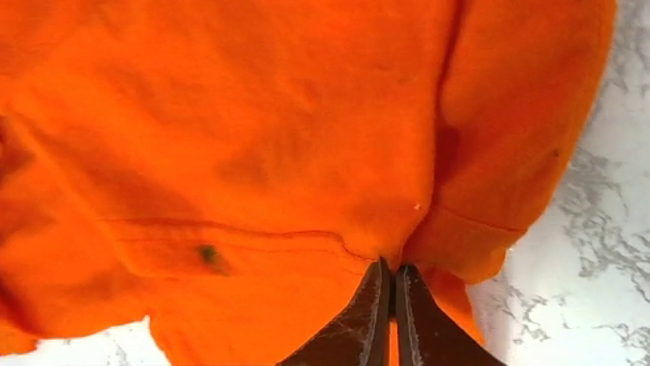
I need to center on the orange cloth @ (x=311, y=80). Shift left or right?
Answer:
Left.
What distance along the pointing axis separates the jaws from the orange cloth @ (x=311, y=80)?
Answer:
4.9 cm.
